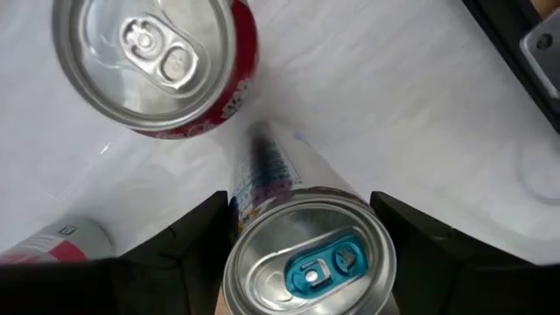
So how far away from us is the red can at (157, 60) in this picture (centimeters)? Digits only. 8.3
At what distance from the camera does the blue-tabbed can at (308, 256) appear (centimeters)? Digits only. 8.1
Would you say pixel (238, 74) lies more than 22 centimeters from where the camera is? Return a boolean. false
Check whether pixel (206, 101) lies at a greater depth than pixel (377, 47). Return a boolean. false
